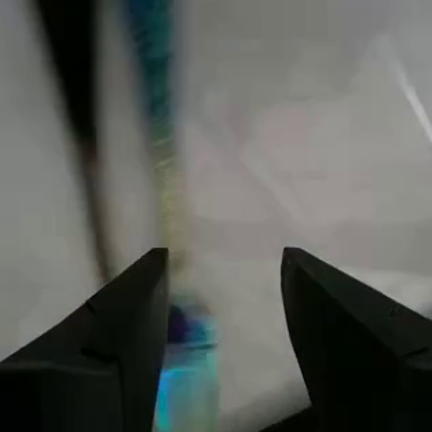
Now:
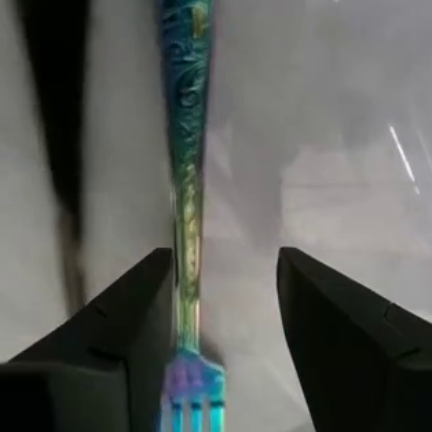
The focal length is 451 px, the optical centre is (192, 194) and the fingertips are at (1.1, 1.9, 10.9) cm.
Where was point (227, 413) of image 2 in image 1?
[220, 354]
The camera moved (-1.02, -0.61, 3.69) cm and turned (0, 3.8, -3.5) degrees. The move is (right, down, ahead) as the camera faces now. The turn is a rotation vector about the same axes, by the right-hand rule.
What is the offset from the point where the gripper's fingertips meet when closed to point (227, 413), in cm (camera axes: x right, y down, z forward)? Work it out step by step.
Match in image 1: (220, 354)
Lens distortion: small
Corrected for the turn = (220, 354) rotated by (0, -3.8, 3.5) degrees = (180, 354)
Shift in y = 354 - 413 = -59 px
Pixels from centre = 354 - 194 = 160 px
Depth = (focal length * move down - pixels from centre * move ahead) / shift = (451 * (-0.61) - 160 * 3.69) / (-59) = (-275.11 - 590.4) / (-59) = -865.51 / (-59) = 14.7 cm
Right of the camera = (x - centre x) * depth / focal length = (227 - 192) * 14.7 / 451 = 1.1 cm
Down from the camera = (y - centre y) * depth / focal length = (413 - 194) * 14.7 / 451 = 7.1 cm
Offset = (right, down, depth) - fingertips = (1.1, 7.1, 14.7) - (1.1, 1.9, 10.9) = (0.0, 5.2, 3.8) cm
Between the fingers? no
